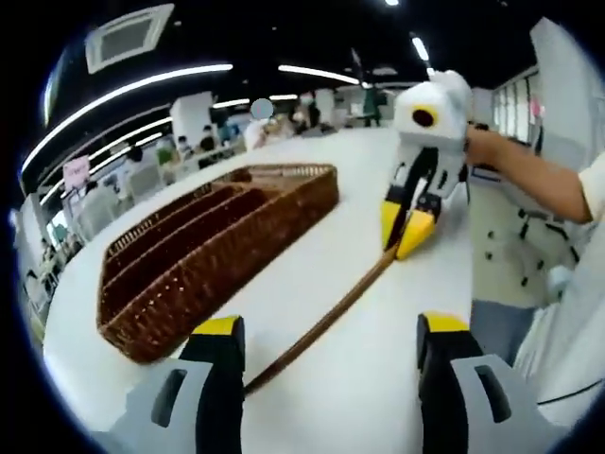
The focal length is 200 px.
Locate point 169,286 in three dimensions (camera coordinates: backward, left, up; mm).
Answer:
(-117, 116, -41)

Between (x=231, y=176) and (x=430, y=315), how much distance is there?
432 mm

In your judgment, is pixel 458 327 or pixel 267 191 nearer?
pixel 458 327

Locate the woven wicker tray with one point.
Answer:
(208, 235)

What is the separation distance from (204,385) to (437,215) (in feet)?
0.67

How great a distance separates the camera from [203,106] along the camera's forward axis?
273.3 centimetres

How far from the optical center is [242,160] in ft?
2.75

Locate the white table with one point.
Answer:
[350,408]

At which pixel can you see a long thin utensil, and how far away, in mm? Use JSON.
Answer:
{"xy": [321, 322], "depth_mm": 130}

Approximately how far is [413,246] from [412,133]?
11.6cm

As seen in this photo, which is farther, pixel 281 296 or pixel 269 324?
pixel 281 296

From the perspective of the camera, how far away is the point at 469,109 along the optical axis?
131 millimetres

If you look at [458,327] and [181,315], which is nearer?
[458,327]

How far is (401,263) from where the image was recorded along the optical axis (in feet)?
0.57

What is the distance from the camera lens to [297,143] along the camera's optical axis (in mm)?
1022

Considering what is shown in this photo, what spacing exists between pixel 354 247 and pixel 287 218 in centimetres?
7.8

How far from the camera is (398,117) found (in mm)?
172

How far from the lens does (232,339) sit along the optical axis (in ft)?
0.27

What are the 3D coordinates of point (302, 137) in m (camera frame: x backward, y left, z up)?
(-1.266, 0.128, 0.652)

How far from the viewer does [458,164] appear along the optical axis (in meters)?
0.16
